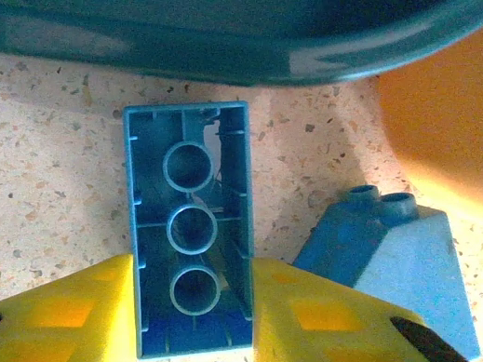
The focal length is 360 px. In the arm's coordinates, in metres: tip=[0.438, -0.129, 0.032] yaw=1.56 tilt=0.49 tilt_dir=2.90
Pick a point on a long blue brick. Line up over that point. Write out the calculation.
Long blue brick: at (189, 220)
Spot straight below the gripper: (192, 274)
Offset right in the picture ≈ 0.001 m
Offset up in the picture ≈ 0.013 m
Picture right, in the arm's axes = (cos(yaw), sin(yaw)) = (cos(1.56), sin(1.56)) = (0.011, 1.000)
Picture up, in the arm's axes = (-sin(yaw), cos(yaw)) = (-1.000, 0.011)
Move = offset right · picture right + offset up · picture up = 0.001 · (0.011, 1.000) + 0.013 · (-1.000, 0.011) = (-0.013, 0.001) m
Target = tip + move = (0.438, -0.129) + (-0.013, 0.001) = (0.425, -0.128) m
Distance to move = √((-0.013)² + 0.001²) = 0.013 m
Lined up to begin with (within 0.02 m)? 0.013 < 0.02, so yes
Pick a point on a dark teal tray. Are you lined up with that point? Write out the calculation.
Dark teal tray: at (171, 44)
Spot straight below the gripper: (192, 274)
Offset right in the picture ≈ -0.008 m
Offset up in the picture ≈ 0.047 m
Picture right, in the arm's axes = (cos(yaw), sin(yaw)) = (cos(1.56), sin(1.56)) = (0.011, 1.000)
Picture up, in the arm's axes = (-sin(yaw), cos(yaw)) = (-1.000, 0.011)
Move = offset right · picture right + offset up · picture up = -0.008 · (0.011, 1.000) + 0.047 · (-1.000, 0.011) = (-0.047, -0.007) m
Target = tip + move = (0.438, -0.129) + (-0.047, -0.007) = (0.391, -0.136) m
Distance to move = √((-0.047)² + (-0.007)²) = 0.048 m
Lined up (within 0.02 m)? 0.048 ≥ 0.02, so no
